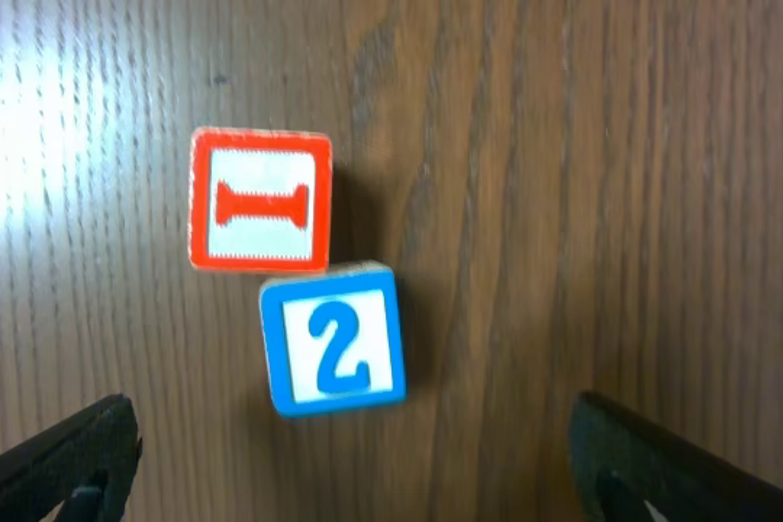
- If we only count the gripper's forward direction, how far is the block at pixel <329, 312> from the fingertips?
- About 1.6 centimeters, forward only.
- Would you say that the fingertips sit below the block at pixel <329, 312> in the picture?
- Yes.
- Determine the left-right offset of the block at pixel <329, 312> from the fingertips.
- Approximately 0.3 centimeters left.
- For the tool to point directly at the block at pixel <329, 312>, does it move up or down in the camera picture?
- Shift up.
